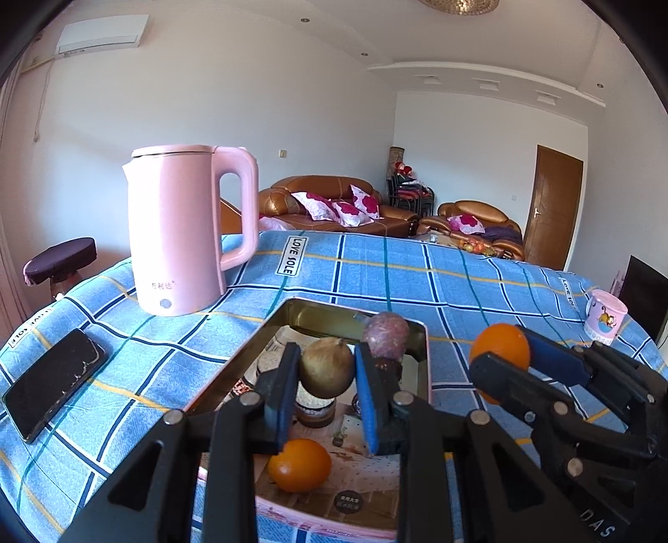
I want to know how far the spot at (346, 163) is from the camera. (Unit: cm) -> Approximately 332.7 centimeters.
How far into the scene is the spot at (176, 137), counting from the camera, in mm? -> Somewhere near 1600 millimeters.
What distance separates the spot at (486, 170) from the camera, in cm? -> Roughly 320.6 centimeters.
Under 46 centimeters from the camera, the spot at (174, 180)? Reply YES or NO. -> YES
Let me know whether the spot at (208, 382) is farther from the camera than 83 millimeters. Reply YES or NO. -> YES
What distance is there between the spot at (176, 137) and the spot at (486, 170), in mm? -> I'd say 4192 millimeters.
